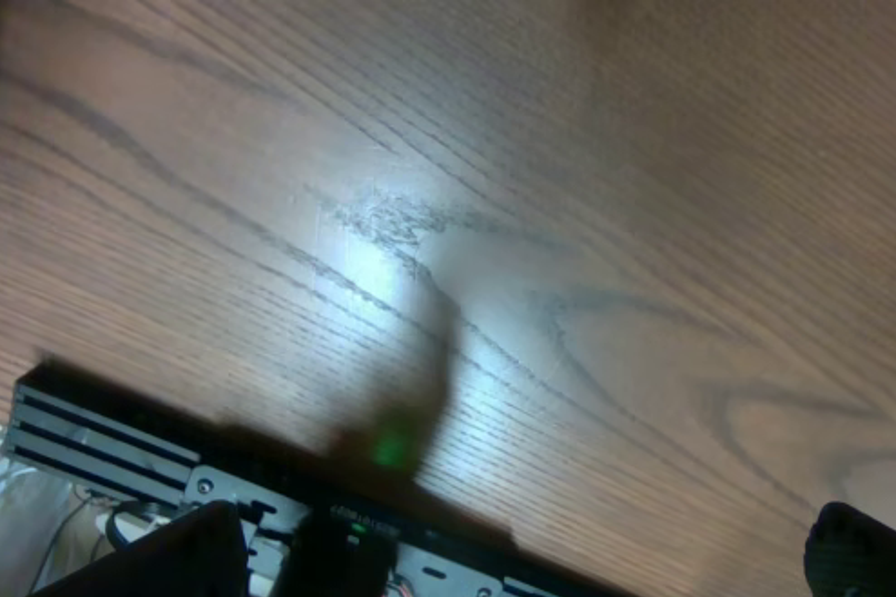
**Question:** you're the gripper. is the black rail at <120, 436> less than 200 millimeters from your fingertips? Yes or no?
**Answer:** No.

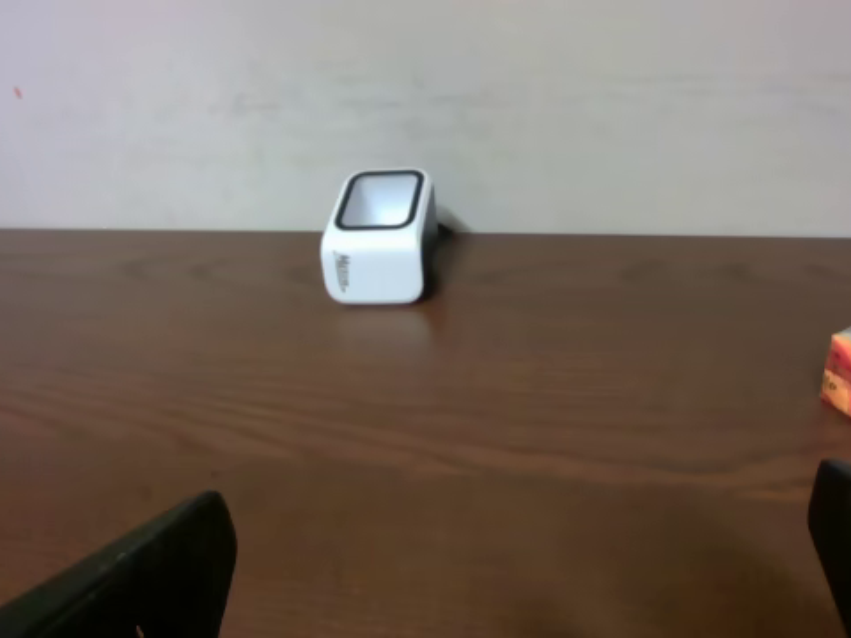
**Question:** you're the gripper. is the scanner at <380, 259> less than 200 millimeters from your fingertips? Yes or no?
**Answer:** No.

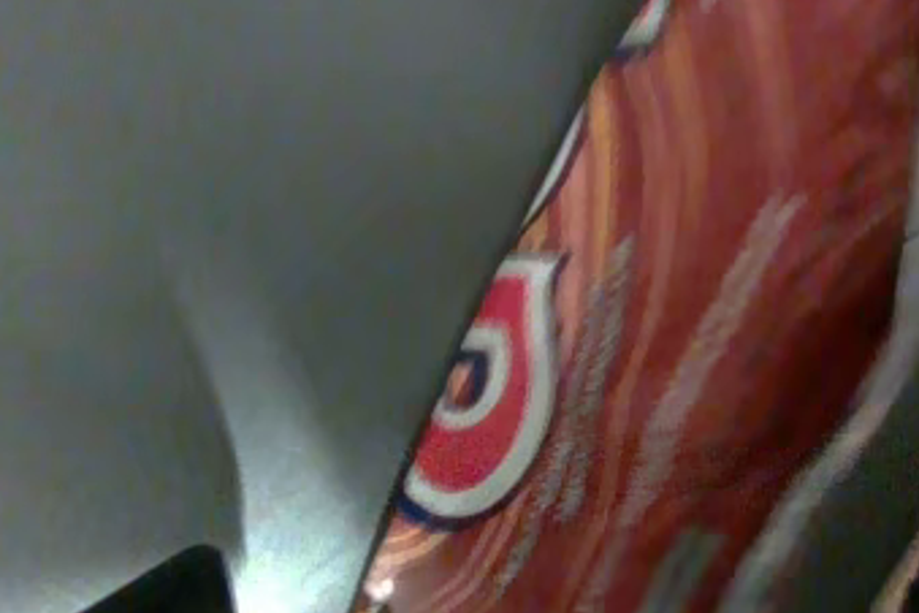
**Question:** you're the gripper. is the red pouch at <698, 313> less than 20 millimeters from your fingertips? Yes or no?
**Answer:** No.

